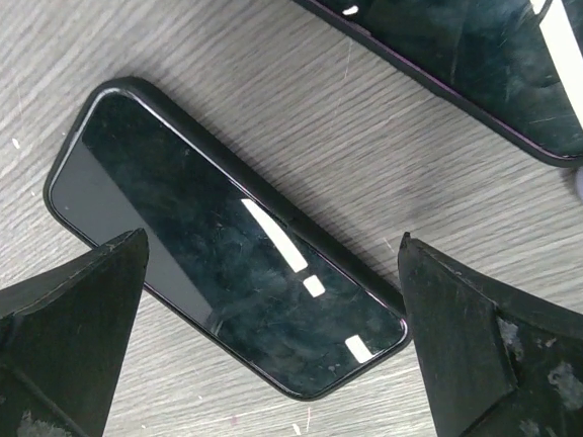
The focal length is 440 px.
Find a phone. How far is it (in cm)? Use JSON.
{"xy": [250, 272], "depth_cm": 17.6}
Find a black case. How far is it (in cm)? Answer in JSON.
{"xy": [135, 87], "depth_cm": 15.2}
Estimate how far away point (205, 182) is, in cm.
16.1
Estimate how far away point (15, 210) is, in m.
0.207
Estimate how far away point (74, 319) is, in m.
0.099
